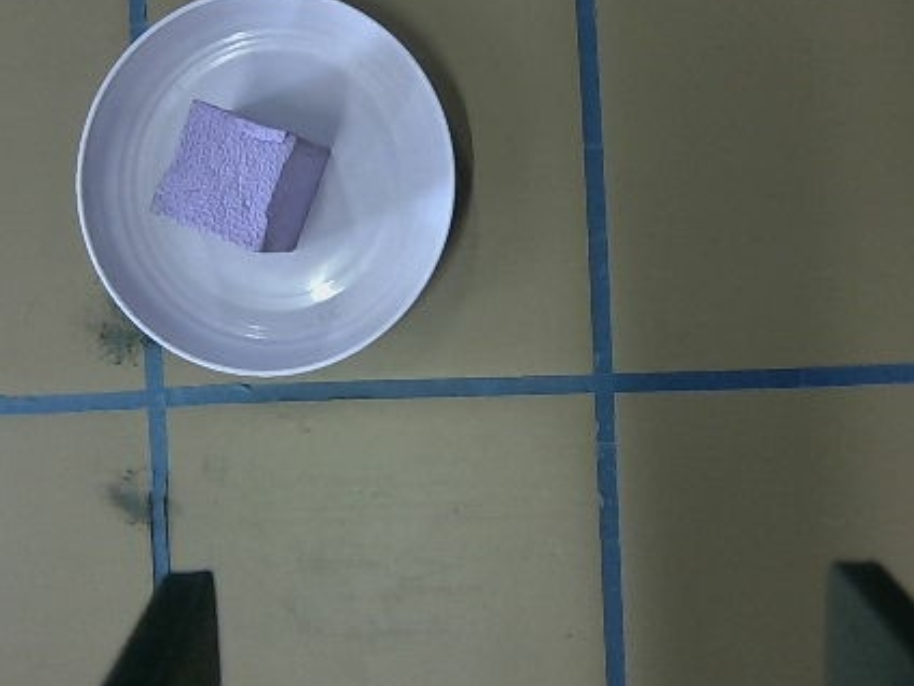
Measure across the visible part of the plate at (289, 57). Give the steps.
True size ≈ 19.7 cm
Opposite edges: (78, 181), (453, 181)
Size in the image = 453 - 78 = 375 px
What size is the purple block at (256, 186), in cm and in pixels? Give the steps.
True size ≈ 7.2 cm
Opposite edges: (176, 155), (309, 206)
Size in the image = √((309 - 176)² + (206 - 155)²) = 142 px
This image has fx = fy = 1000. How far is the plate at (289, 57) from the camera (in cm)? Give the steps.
Distance = focal length × true size / size in the image = 1000 × 19.7 / 375 = 52.5 cm
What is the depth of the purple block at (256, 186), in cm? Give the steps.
Distance = focal length × true size / size in the image = 1000 × 7.2 / 142 = 50.7 cm
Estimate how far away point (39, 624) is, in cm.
54.8
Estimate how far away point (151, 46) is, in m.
0.517
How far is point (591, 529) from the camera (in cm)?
51.2
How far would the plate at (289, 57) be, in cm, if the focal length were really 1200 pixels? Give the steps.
Distance = focal length × true size / size in the image = 1200 × 19.7 / 375 = 63.0 cm
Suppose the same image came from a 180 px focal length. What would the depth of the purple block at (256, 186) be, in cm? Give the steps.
Distance = focal length × true size / size in the image = 180 × 7.2 / 142 = 9.1 cm
